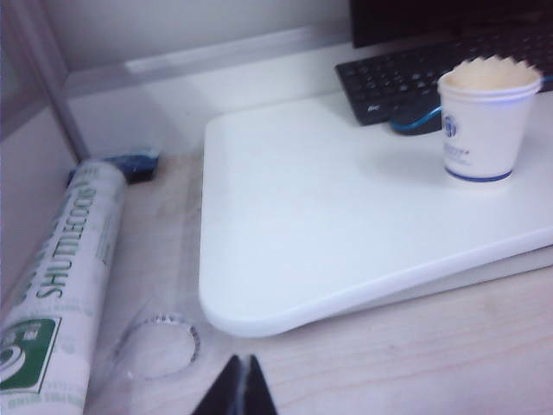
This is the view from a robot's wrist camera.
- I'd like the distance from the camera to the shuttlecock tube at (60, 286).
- It's 31.3cm away.
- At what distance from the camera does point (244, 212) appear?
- I'd estimate 37.3cm.
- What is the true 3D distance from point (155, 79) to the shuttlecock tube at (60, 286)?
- Looks like 41.8cm.
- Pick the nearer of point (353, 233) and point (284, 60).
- Point (353, 233) is the nearer one.
